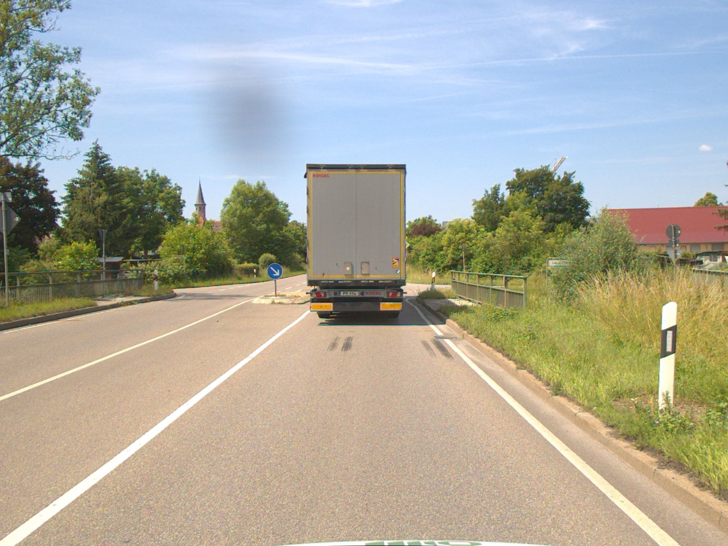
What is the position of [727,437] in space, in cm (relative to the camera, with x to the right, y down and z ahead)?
(272, 117, 543)

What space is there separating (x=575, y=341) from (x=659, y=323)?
1.85 m

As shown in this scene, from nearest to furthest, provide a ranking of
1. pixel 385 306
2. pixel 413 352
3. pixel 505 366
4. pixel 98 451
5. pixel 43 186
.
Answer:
pixel 98 451 → pixel 505 366 → pixel 413 352 → pixel 385 306 → pixel 43 186

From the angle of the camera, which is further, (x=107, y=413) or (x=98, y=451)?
(x=107, y=413)

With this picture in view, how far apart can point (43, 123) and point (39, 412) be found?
32.7 m

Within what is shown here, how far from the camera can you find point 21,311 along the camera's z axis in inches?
755

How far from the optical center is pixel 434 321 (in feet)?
65.6

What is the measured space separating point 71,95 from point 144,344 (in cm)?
2608

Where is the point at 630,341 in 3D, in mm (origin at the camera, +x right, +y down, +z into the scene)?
(4042, 982, 11031)

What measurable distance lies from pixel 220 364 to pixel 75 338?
5539 millimetres

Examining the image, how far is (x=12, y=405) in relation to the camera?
8211 millimetres

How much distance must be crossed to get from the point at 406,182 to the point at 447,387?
31.3ft

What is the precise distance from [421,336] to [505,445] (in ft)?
31.8

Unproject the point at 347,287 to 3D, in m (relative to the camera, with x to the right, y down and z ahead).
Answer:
(-0.49, 0.41, 21.88)

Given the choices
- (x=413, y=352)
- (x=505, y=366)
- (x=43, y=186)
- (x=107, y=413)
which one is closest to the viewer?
(x=107, y=413)

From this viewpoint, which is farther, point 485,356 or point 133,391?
point 485,356

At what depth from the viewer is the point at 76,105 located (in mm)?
36847

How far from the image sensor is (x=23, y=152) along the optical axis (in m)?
37.6

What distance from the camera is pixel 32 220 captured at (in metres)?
76.2

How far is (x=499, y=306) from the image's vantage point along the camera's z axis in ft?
62.7

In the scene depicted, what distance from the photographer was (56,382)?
978cm

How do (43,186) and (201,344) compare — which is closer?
(201,344)

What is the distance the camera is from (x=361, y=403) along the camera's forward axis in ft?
27.3
